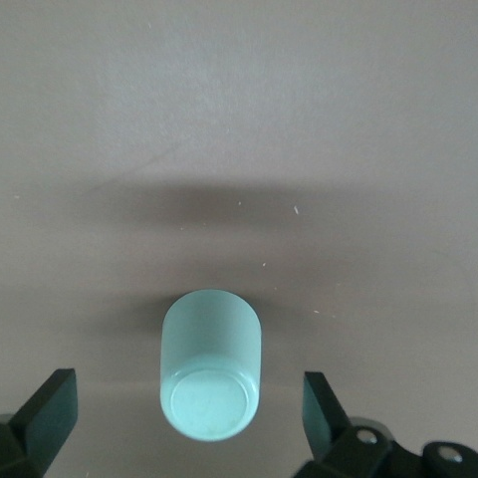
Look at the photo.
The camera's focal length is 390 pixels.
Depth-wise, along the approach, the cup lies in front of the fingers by 4.9cm.
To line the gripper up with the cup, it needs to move 0.6cm to the right.
